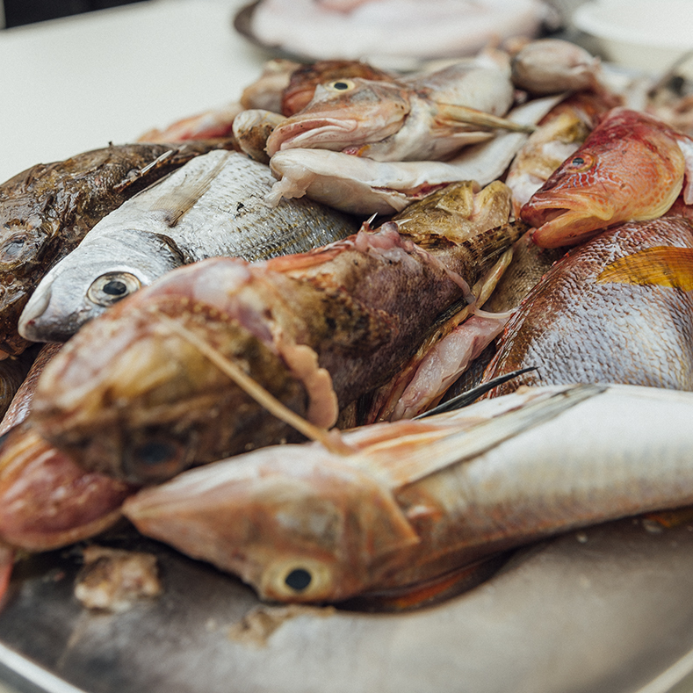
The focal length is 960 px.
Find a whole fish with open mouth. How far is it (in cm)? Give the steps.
Pixel: (270, 337)
Opposite edges: (44, 436), (518, 227)
Apparent size = sqrt((518 - 44)^2 + (436 - 227)^2) = 518 px
Actual size: about 17.1 cm
Depth = focal length * actual size / apparent size = 960 * 17.1 / 518 = 31.7 cm
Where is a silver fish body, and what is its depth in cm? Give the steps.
Pixel: (176, 240)
Opposite edges: (20, 316), (342, 213)
Apparent size = sqrt((342 - 20)^2 + (316 - 213)^2) = 338 px
Actual size: about 14.1 cm
Depth = focal length * actual size / apparent size = 960 * 14.1 / 338 = 40.0 cm
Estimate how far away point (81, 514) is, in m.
0.30
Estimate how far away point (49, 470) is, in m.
0.30
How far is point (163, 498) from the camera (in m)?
0.30
